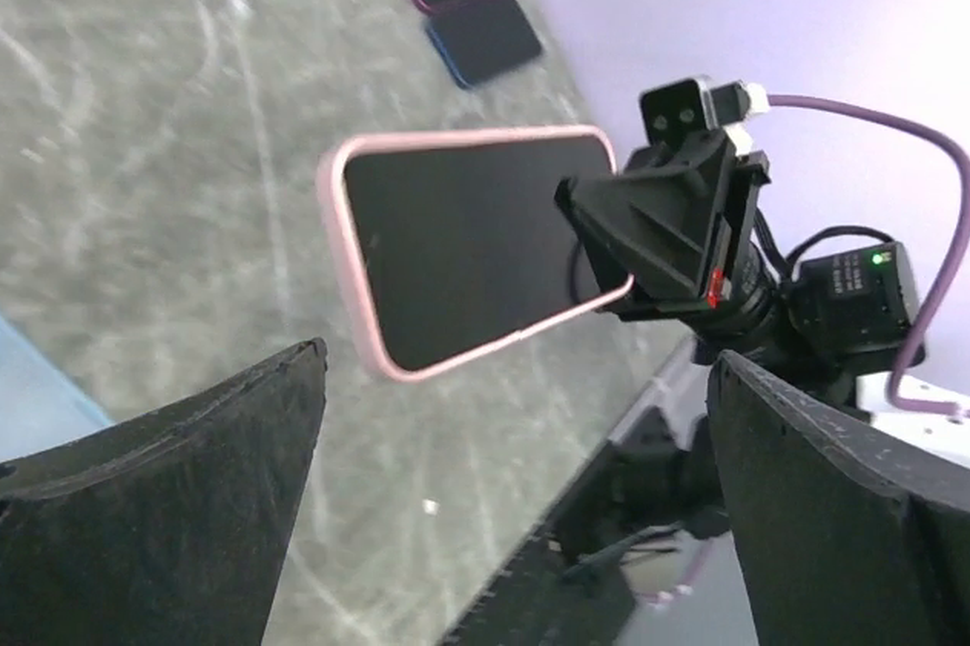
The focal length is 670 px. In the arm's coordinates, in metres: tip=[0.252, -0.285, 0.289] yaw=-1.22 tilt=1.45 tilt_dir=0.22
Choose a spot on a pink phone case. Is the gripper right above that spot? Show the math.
Pink phone case: at (347, 247)
Going straight down, the gripper lands at: (96, 502)
Gap right in the picture ≈ -0.018 m (as if seen from straight overhead; perspective puts the point's pixel right of the landing spot)
Gap up in the picture ≈ 0.042 m
Picture right, in the arm's axes = (cos(yaw), sin(yaw)) = (cos(-1.22), sin(-1.22)) = (0.344, -0.939)
Picture up, in the arm's axes = (-sin(yaw), cos(yaw)) = (0.939, 0.344)
Move = gap right · picture right + gap up · picture up = -0.018 · (0.344, -0.939) + 0.042 · (0.939, 0.344) = (0.033, 0.031) m
Target = tip + move = (0.252, -0.285) + (0.033, 0.031) = (0.285, -0.254) m
Length of the move = √(0.033² + 0.031²) = 0.045 m
Lined up (within 0.02 m)? 0.045 ≥ 0.02, so no
